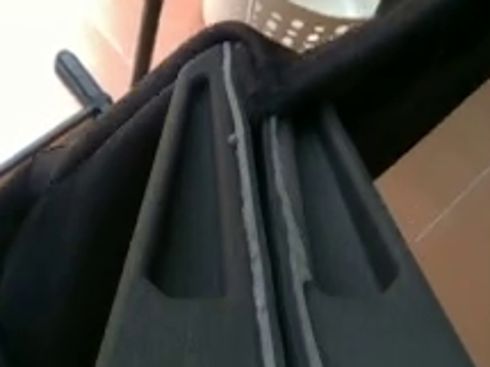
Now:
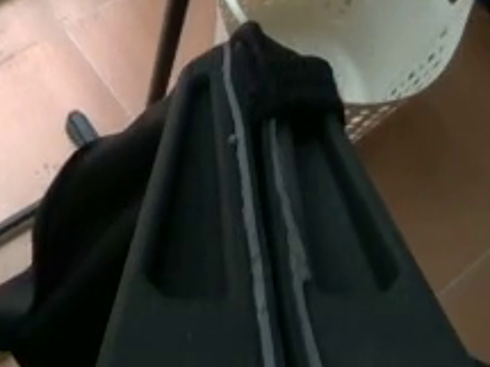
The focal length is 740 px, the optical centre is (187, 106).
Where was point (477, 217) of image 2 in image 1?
[478, 131]
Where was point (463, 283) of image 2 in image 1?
[468, 197]
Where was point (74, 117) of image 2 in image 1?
[63, 56]
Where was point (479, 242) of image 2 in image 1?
[481, 156]
